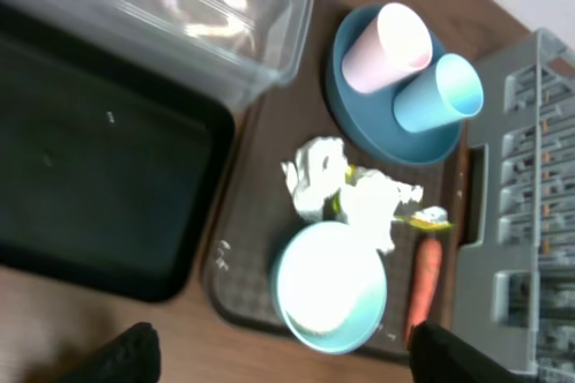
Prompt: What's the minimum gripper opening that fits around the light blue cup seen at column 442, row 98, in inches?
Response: About 2.6 inches.

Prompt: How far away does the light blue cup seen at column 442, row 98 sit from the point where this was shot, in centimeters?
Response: About 40.8 centimeters.

